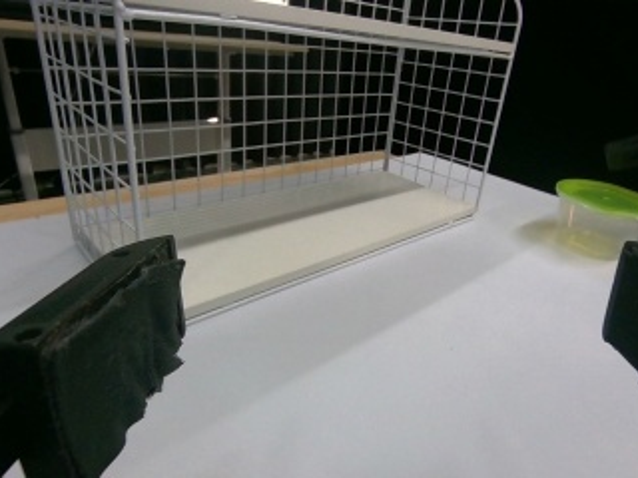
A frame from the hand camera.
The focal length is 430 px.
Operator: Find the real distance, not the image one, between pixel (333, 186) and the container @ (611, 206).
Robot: 0.318m
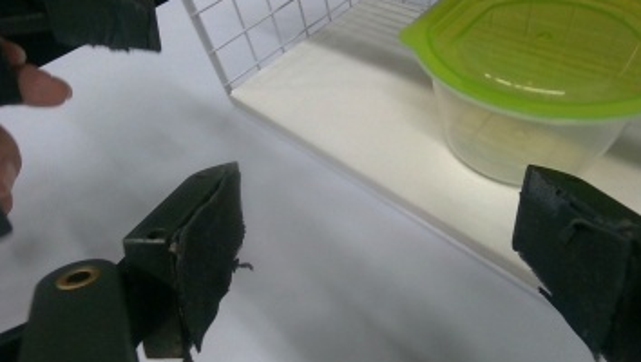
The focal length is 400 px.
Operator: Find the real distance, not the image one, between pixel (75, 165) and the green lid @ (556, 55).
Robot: 0.295m
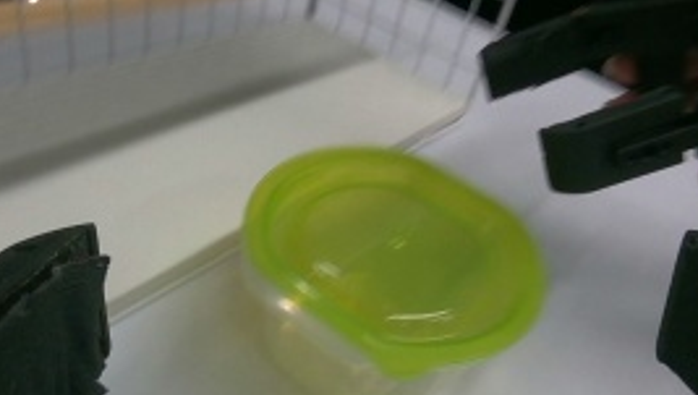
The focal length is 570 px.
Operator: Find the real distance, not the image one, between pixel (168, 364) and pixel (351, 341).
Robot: 0.087m
